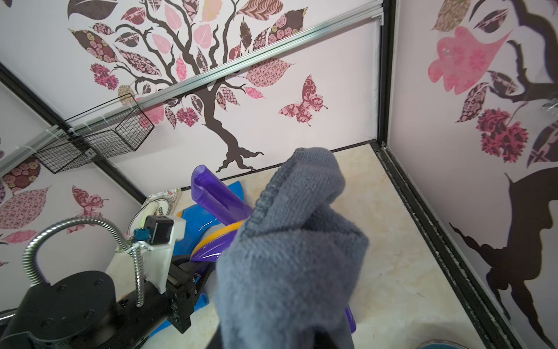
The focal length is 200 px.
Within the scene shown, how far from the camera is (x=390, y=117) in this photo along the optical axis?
0.727 m

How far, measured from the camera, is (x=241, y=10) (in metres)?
0.574

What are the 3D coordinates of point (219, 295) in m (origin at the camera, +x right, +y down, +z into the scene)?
(-0.017, 0.039, 0.063)

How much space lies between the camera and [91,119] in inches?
30.68

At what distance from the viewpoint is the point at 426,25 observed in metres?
0.430

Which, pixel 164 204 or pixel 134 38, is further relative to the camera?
pixel 164 204

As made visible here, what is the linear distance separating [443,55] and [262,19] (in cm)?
47.0

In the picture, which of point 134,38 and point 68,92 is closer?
point 134,38

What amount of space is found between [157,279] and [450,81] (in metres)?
0.617

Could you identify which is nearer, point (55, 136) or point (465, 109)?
point (465, 109)

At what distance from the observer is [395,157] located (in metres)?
0.751

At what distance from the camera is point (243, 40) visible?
62.2cm

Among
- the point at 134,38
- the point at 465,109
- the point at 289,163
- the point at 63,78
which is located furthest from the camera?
the point at 63,78

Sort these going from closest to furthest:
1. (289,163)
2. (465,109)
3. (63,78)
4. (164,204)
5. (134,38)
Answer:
(289,163), (465,109), (134,38), (63,78), (164,204)

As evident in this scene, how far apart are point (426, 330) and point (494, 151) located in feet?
1.103

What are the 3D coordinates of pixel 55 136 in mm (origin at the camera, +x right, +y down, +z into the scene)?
(-835, -111, 750)

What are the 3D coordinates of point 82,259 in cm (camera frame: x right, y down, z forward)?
(-75.2, 33.8, 77.2)

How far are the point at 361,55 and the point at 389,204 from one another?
1.519ft

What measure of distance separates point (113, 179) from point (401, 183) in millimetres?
1250

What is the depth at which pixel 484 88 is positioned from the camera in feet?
1.058

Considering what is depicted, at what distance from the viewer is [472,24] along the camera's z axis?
12.61 inches

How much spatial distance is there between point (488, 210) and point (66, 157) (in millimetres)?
1298

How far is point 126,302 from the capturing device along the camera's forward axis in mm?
250
